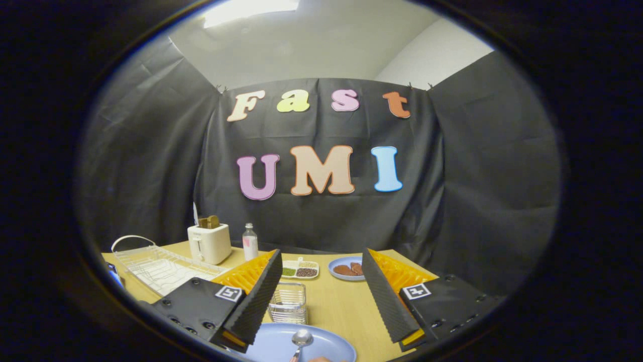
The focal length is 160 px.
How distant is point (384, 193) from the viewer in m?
0.90

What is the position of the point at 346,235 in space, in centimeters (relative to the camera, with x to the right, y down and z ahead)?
(11.7, 31.7, 90.2)

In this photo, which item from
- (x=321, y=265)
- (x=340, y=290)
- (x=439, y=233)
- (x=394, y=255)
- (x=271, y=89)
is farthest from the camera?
(x=271, y=89)

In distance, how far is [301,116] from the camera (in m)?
1.04

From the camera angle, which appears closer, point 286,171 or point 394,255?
point 394,255

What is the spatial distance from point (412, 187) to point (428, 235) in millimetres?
340

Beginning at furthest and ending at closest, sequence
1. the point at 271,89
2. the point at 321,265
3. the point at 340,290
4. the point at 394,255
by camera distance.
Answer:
the point at 271,89 > the point at 394,255 > the point at 321,265 > the point at 340,290

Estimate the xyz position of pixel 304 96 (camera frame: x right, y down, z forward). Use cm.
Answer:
(-16.1, -79.4, 106.8)

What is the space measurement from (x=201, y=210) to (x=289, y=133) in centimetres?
87.3

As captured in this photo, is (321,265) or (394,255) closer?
(321,265)

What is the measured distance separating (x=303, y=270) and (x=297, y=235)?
1.354ft

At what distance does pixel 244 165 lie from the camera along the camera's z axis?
99.8cm

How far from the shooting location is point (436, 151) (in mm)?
861

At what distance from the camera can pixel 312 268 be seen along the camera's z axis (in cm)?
55.7

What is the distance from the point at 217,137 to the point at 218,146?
0.09m

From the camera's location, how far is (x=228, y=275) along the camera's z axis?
0.273ft

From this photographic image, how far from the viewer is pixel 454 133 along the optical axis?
0.74 m

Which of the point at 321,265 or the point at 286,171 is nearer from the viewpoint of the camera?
the point at 321,265

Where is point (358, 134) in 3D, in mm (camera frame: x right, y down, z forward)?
(208, -383, 992)

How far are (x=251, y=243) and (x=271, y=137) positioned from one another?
0.78 m

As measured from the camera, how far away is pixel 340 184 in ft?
3.12

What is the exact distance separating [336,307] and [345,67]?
9.249 ft

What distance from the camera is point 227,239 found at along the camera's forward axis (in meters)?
0.64
